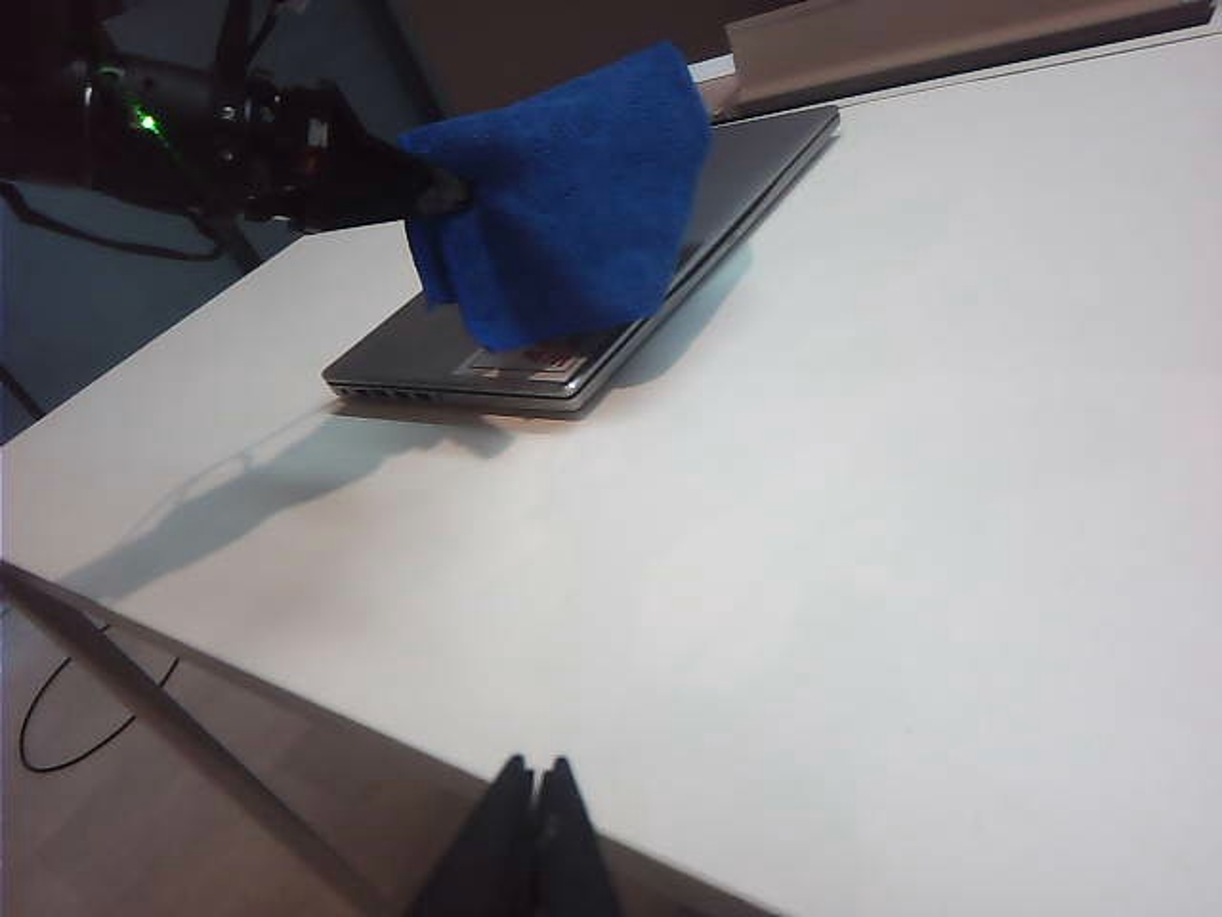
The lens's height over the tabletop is 0.206 metres.
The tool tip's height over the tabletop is 0.131 metres.
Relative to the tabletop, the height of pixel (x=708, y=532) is 0.000 metres.
